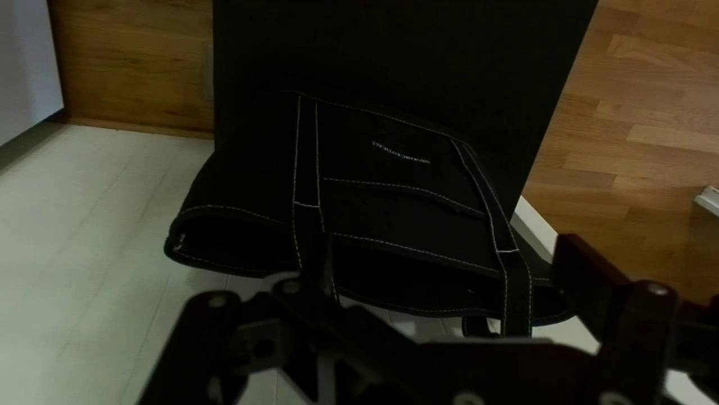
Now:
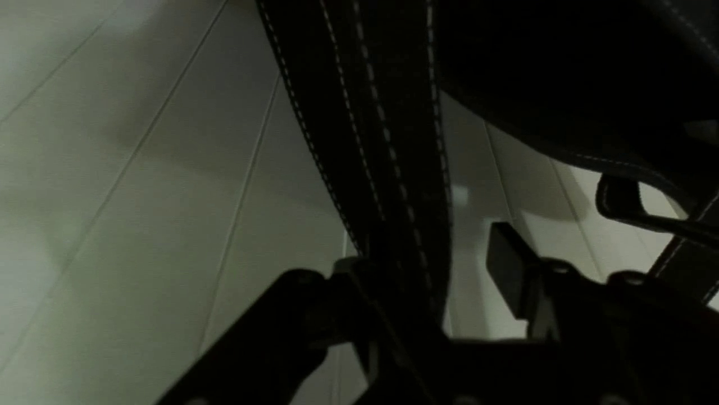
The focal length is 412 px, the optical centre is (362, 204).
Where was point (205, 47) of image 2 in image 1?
hidden
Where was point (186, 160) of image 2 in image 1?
hidden
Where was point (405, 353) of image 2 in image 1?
on the gripper
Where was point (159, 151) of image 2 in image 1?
hidden
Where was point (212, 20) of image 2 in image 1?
hidden
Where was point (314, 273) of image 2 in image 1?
on the gripper
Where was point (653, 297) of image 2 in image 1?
on the gripper
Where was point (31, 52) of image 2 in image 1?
[143, 306]
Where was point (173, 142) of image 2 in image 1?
hidden
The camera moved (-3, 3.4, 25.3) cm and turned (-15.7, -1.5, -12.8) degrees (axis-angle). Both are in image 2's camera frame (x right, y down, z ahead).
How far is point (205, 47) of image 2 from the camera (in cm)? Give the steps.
Same point in image 1: hidden, so can't triangulate
Depth by eye ≈ 40.3 cm
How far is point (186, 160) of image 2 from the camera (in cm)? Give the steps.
Same point in image 1: hidden, so can't triangulate
Depth by eye ≈ 30.8 cm
